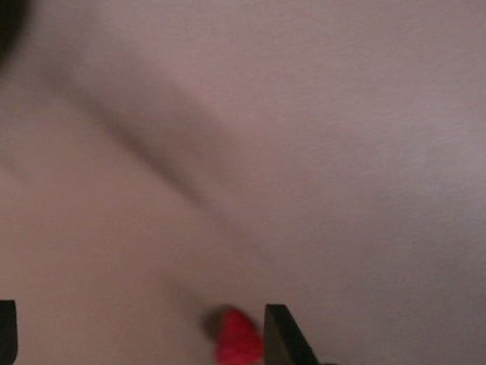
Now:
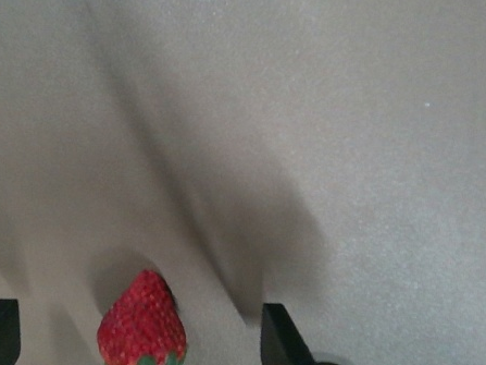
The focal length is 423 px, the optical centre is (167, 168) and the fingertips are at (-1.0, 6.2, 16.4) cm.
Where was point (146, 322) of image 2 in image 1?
[246, 345]
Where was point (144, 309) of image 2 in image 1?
[242, 338]
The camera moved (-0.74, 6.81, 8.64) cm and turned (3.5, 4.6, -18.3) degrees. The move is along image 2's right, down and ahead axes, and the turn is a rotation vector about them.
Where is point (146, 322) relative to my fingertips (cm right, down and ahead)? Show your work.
Match in image 1: (246, 345)
Lens distortion: small
With the camera's turn undone = (246, 345) rotated by (-3.5, -4.6, 18.3) degrees = (149, 386)
Disparity in y = 386 − 322 = 64 px
Pixels from centre = 386 − 168 = 218 px
Depth = (focal length × move down − pixels from centre × move ahead) / disparity = (423 × 6.81 − 218 × 8.64) / 64 = (2880.63 − 1883.52) / 64 = 997.11 / 64 = 15.6 cm
Right of the camera = (x − centre x) × depth / focal length = (146 − 167) × 15.6 / 423 = -0.8 cm
Down from the camera = (y − centre y) × depth / focal length = (322 − 168) × 15.6 / 423 = 5.7 cm
From the fingertips = (right, down, depth) − fingertips = (-0.8, 5.7, 15.6) − (-1.0, 6.2, 16.4) = (0.2, -0.5, -0.8) cm
If I closed now, would that point be between the fingertips? yes
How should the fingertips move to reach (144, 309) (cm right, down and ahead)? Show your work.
Match in image 1: (242, 338)
Lens distortion: small
With the camera's turn undone = (242, 338) rotated by (-3.5, -4.6, 18.3) degrees = (147, 377)
Disparity in y = 377 − 309 = 68 px
Pixels from centre = 377 − 168 = 209 px
Depth = (focal length × move down − pixels from centre × move ahead) / disparity = (423 × 6.81 − 209 × 8.64) / 68 = (2880.63 − 1805.76) / 68 = 1074.87 / 68 = 15.8 cm
Right of the camera = (x − centre x) × depth / focal length = (144 − 167) × 15.8 / 423 = -0.9 cm
Down from the camera = (y − centre y) × depth / focal length = (309 − 168) × 15.8 / 423 = 5.3 cm
From the fingertips = (right, down, depth) − fingertips = (-0.9, 5.3, 15.8) − (-1.0, 6.2, 16.4) = (0.1, -0.9, -0.6) cm
If I closed now, would that point be between the fingertips? yes
